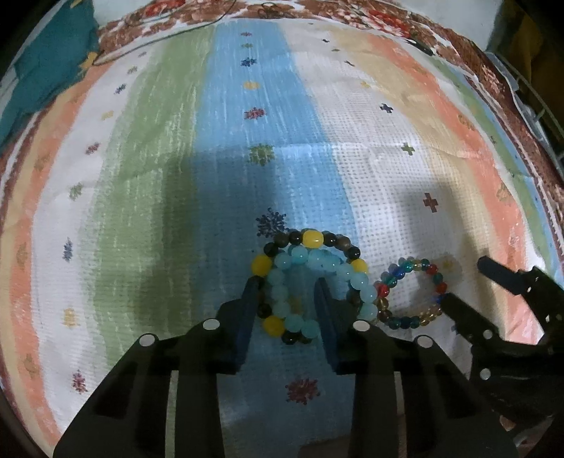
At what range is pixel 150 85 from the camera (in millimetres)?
188

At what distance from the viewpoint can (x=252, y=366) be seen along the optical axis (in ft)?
0.38

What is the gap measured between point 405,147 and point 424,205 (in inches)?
2.53

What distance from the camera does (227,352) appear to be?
6.6 cm

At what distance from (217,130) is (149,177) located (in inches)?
2.82

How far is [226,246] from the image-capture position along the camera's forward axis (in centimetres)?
13.9

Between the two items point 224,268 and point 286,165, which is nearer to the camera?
point 224,268

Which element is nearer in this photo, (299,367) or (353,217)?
(299,367)

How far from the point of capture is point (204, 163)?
0.16 m

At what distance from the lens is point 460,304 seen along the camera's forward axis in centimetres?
10.3

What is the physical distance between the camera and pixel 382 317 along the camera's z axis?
13.0 cm

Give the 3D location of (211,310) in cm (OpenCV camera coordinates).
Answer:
(-4.6, 4.9, 12.3)

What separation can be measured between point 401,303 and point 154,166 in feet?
0.73

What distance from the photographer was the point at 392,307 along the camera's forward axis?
13.4 centimetres

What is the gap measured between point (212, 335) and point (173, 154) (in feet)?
0.50

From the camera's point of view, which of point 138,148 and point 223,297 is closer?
point 223,297

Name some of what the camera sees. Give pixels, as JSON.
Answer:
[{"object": "black-and-yellow bracelet", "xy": [312, 237]}, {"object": "multicoloured bracelet", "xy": [409, 288]}, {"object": "light-blue bracelet", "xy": [317, 262]}]

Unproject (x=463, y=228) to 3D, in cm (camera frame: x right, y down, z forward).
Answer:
(17.4, -0.4, 16.0)
